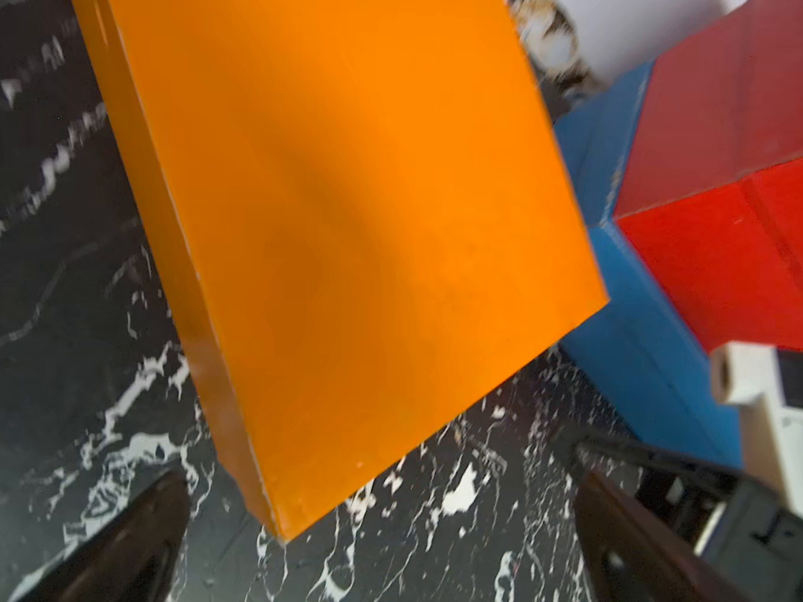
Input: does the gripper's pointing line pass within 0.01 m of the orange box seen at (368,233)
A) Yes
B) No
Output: B
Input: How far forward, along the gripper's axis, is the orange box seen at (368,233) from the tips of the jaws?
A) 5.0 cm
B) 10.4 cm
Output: B
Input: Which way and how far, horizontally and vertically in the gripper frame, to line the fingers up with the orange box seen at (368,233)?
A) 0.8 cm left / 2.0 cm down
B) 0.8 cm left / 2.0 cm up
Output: B
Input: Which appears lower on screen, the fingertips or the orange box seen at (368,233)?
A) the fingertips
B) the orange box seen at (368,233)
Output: A
